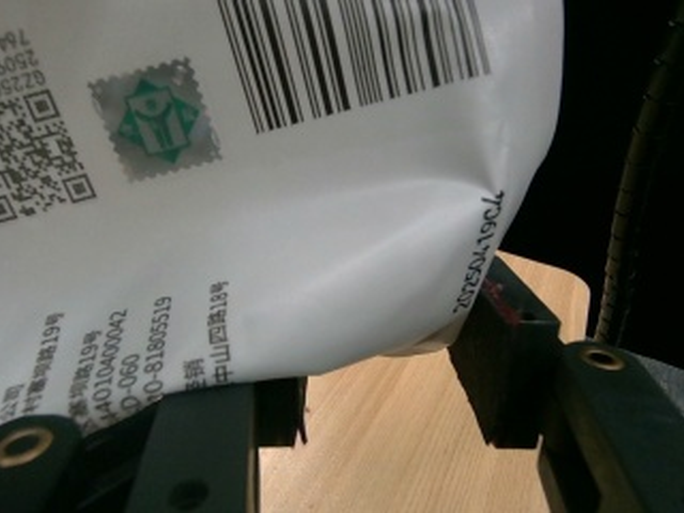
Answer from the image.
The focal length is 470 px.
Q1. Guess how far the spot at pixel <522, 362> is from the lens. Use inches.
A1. 2.9 inches

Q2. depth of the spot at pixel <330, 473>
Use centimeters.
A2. 20.5 centimeters

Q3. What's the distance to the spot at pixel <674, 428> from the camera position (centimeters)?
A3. 5.6 centimeters

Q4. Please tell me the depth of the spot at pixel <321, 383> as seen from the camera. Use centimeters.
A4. 25.0 centimeters

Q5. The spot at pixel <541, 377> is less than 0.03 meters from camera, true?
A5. no

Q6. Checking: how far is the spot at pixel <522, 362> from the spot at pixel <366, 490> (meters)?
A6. 0.154 meters

